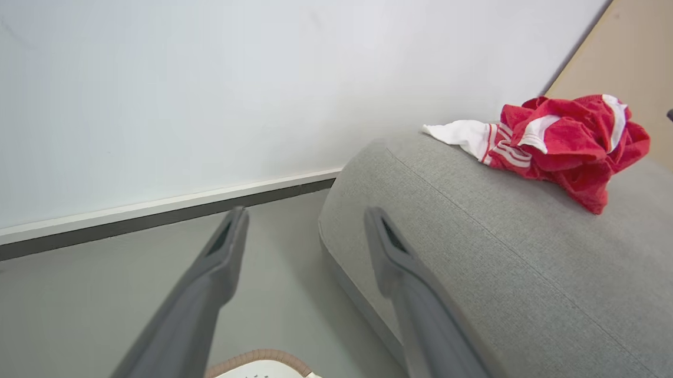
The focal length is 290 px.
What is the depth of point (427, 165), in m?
0.414
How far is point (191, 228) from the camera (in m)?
0.642
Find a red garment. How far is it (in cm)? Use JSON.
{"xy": [561, 141], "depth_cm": 36.0}
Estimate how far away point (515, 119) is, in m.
0.419
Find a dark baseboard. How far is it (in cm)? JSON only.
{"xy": [132, 225], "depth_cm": 58.0}
